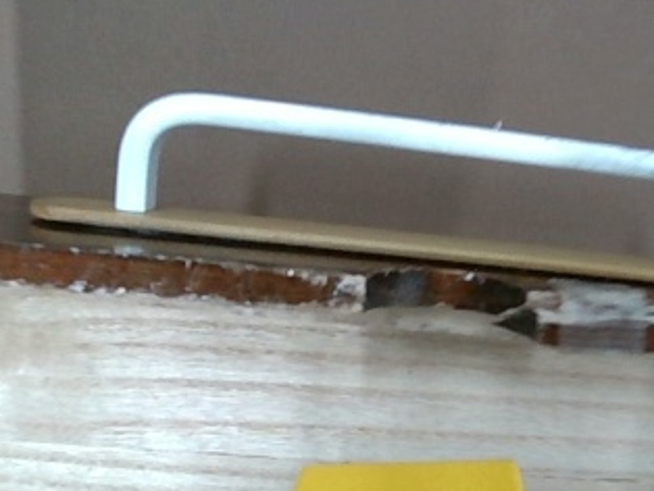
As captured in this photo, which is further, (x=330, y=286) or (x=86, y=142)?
(x=86, y=142)

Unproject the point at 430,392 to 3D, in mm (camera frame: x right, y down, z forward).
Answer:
(32, 45, 245)

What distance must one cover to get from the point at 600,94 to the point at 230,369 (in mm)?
194

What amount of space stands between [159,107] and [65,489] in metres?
0.13

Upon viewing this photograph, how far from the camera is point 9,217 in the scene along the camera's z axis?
0.21 meters

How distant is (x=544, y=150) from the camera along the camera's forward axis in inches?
7.96

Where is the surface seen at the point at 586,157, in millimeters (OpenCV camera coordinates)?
(67, -23, 202)

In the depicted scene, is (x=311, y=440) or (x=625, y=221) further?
(x=625, y=221)

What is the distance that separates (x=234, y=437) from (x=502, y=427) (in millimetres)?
83

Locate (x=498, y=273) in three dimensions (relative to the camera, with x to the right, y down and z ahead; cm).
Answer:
(4.2, 0.7, 19.1)

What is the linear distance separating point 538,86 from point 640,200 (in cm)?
6.9

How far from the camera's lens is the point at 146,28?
32.8 cm

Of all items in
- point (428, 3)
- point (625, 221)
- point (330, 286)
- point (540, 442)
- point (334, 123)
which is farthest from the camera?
point (625, 221)

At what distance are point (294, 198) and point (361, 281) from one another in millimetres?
173

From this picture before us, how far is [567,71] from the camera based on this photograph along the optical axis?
328mm

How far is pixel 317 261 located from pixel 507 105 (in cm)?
17.4

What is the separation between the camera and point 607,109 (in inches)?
13.06

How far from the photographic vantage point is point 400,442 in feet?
0.82

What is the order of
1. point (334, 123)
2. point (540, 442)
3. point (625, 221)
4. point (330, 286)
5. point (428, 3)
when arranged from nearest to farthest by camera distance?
point (330, 286) → point (334, 123) → point (540, 442) → point (428, 3) → point (625, 221)

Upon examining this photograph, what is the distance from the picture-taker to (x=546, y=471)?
0.25m

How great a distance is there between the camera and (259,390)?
0.25m

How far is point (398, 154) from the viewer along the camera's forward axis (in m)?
0.34

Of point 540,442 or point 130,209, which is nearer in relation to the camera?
point 130,209
